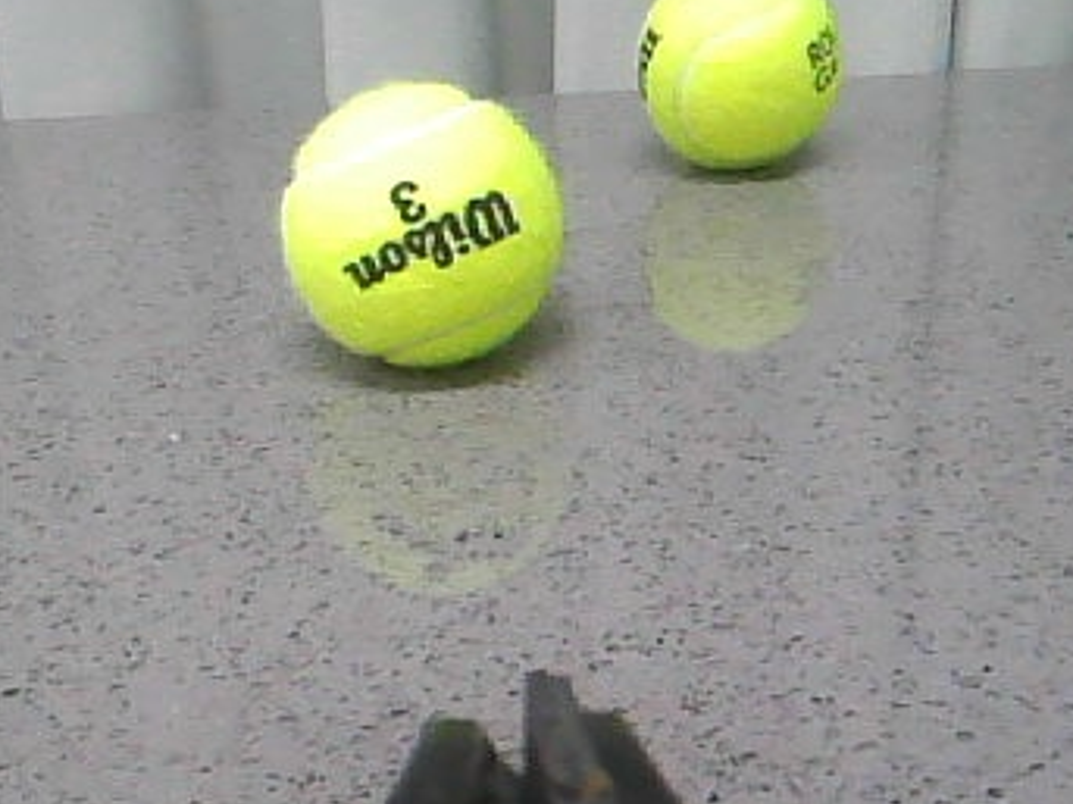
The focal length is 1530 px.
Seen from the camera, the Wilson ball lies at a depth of 339 millimetres.
